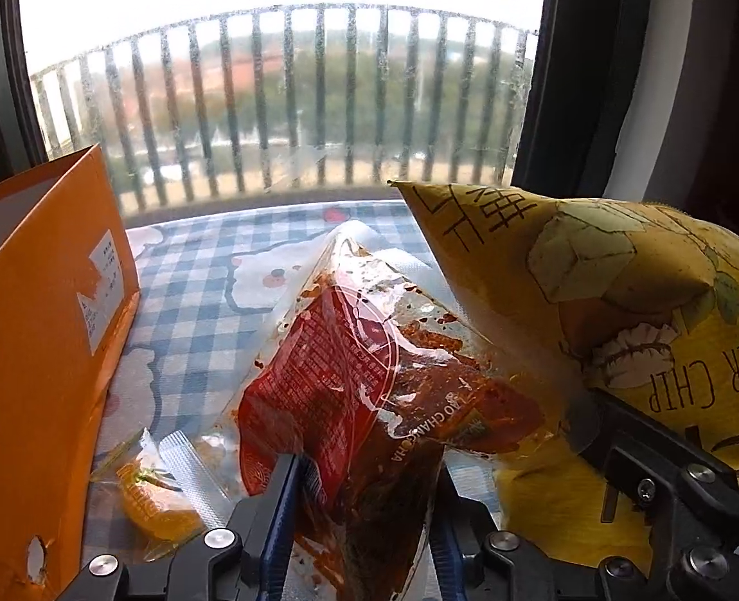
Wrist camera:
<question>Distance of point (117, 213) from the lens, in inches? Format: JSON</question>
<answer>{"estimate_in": 8.3}</answer>
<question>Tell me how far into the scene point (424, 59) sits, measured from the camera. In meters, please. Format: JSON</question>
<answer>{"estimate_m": 1.633}</answer>
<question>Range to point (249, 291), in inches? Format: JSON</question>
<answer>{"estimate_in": 10.2}</answer>
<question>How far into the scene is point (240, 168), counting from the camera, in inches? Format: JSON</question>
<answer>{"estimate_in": 73.7}</answer>
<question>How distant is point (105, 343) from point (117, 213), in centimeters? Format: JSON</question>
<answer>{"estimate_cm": 8.4}</answer>
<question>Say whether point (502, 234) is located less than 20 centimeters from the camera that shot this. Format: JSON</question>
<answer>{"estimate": true}</answer>
